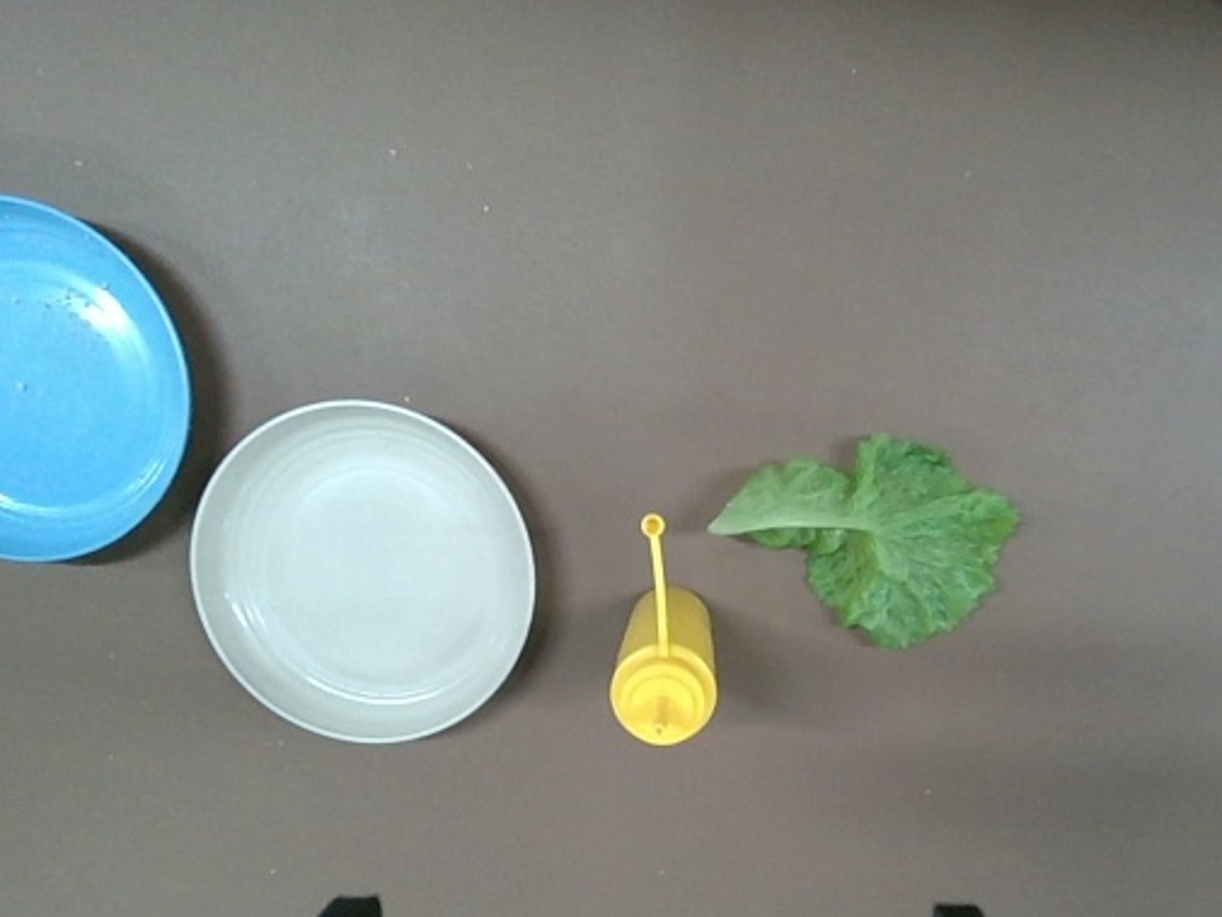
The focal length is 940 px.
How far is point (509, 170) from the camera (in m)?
0.513
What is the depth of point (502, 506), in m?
0.529
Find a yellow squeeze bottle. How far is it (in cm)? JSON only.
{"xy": [664, 676], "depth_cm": 41.2}
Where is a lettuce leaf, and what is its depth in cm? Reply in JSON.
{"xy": [901, 538], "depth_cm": 53.1}
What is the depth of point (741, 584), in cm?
55.6
